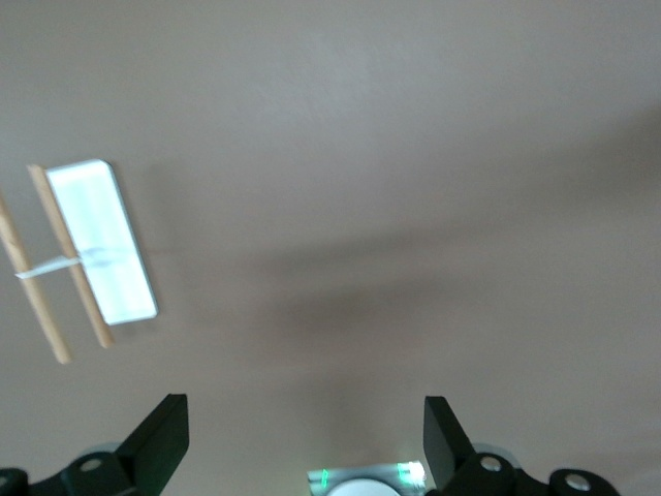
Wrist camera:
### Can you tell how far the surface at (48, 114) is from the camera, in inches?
About 21.7 inches

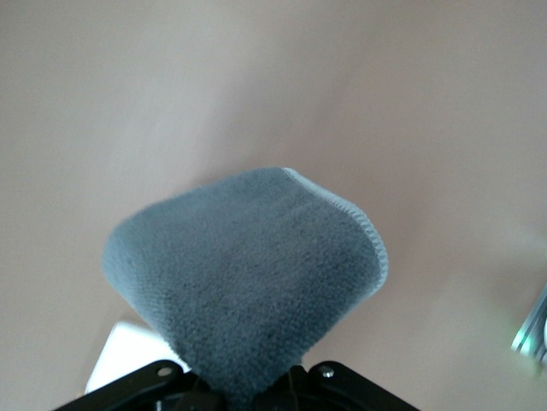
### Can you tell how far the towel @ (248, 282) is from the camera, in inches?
About 5.2 inches

